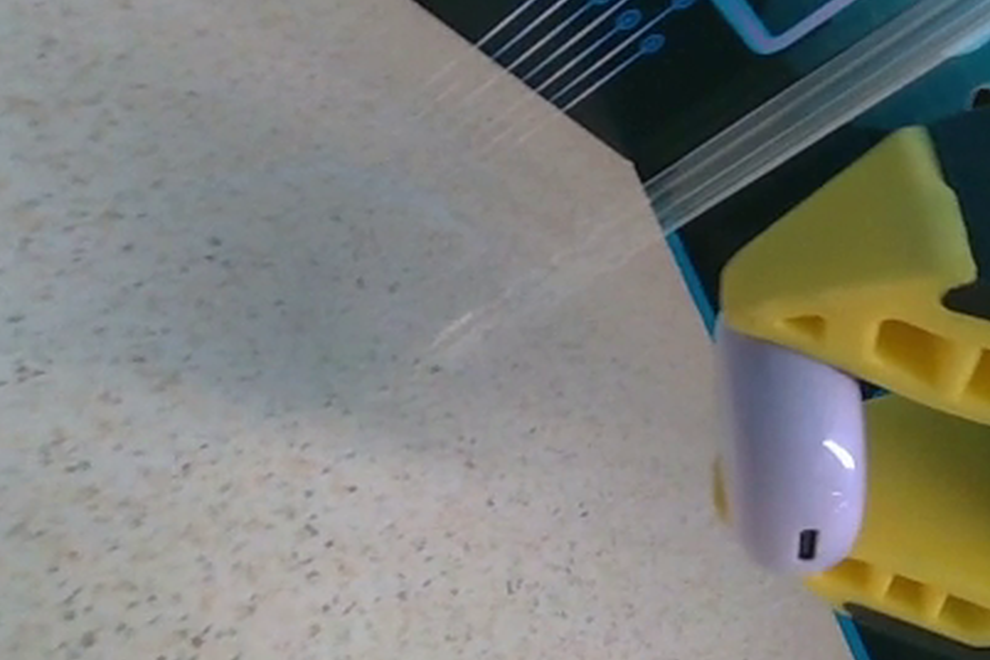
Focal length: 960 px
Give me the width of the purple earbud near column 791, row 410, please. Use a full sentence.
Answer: Measured across, the purple earbud near column 791, row 410 comes to 2.1 centimeters.
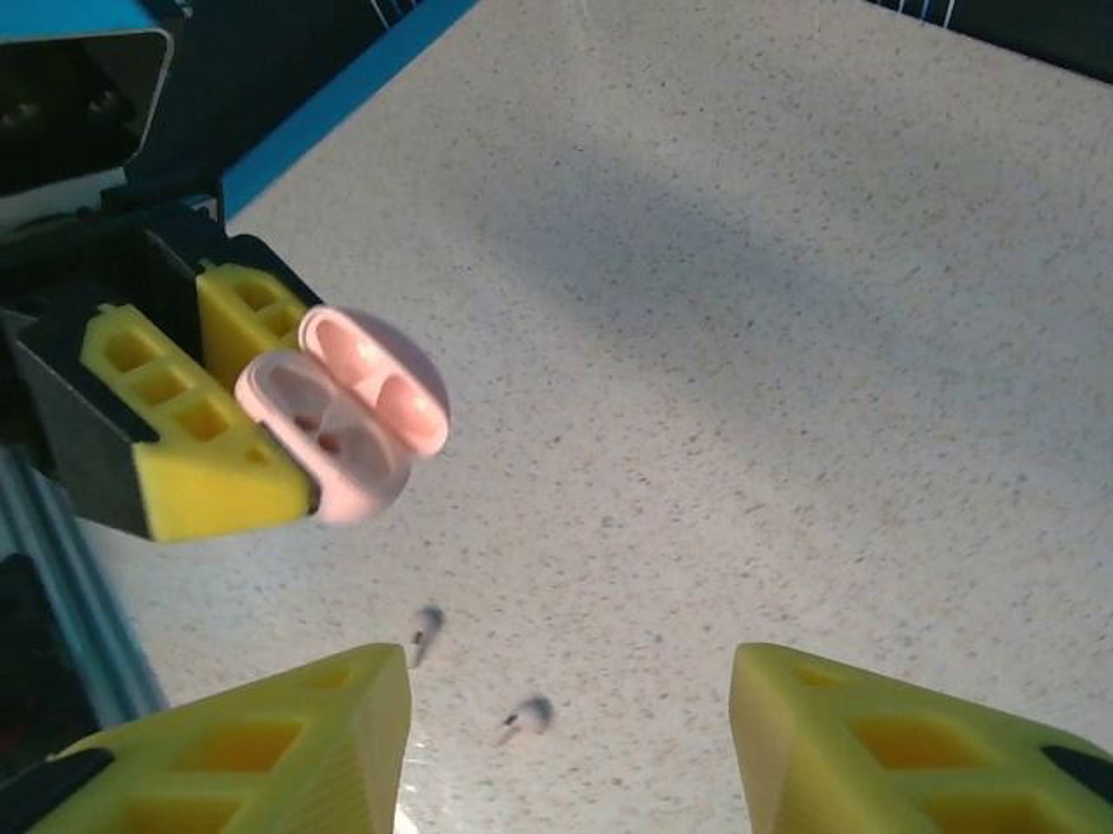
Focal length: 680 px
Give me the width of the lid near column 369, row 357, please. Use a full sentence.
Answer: Measured across, the lid near column 369, row 357 comes to 2.0 centimeters.
